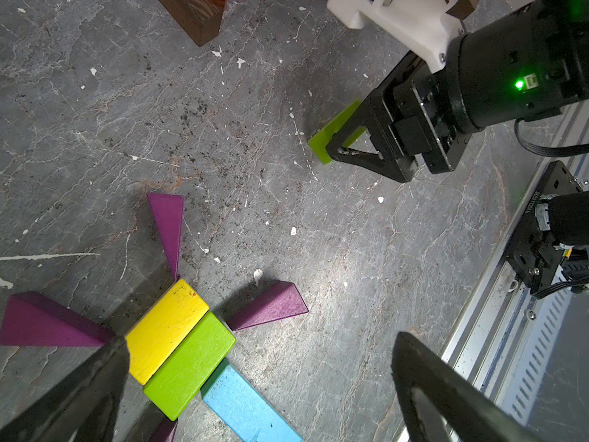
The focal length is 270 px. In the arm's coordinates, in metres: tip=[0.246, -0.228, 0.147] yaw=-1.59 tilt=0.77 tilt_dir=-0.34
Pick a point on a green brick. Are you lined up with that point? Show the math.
Green brick: at (172, 385)
Spot straight below the gripper: (213, 309)
Error right in the image ≈ -0.028 m
Error up in the image ≈ -0.041 m
Image right, in the arm's axes = (cos(yaw), sin(yaw)) = (cos(-1.59), sin(-1.59)) = (-0.019, -1.000)
Image up, in the arm's axes = (-sin(yaw), cos(yaw)) = (1.000, -0.019)
Move = error right * image right + error up * image up = -0.028 * (-0.019, -1.000) + (-0.041) * (1.000, -0.019) = (-0.040, 0.029) m
Goal = tip + move = (0.246, -0.228) + (-0.040, 0.029) = (0.206, -0.199) m
Length of the move = sqrt((-0.040)^2 + 0.029^2) = 0.049 m
Lined up (within 0.02 m)? 0.049 >= 0.02, so no
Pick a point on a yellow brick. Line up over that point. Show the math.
Yellow brick: at (157, 334)
Spot straight below the gripper: (213, 309)
Error right in the image ≈ -0.041 m
Error up in the image ≈ -0.011 m
Image right, in the arm's axes = (cos(yaw), sin(yaw)) = (cos(-1.59), sin(-1.59)) = (-0.019, -1.000)
Image up, in the arm's axes = (-sin(yaw), cos(yaw)) = (1.000, -0.019)
Move = error right * image right + error up * image up = -0.041 * (-0.019, -1.000) + (-0.011) * (1.000, -0.019) = (-0.010, 0.041) m
Goal = tip + move = (0.246, -0.228) + (-0.010, 0.041) = (0.236, -0.187) m
Length of the move = sqrt((-0.010)^2 + 0.041^2) = 0.042 m
Already lined up (within 0.02 m)? 0.042 >= 0.02, so no
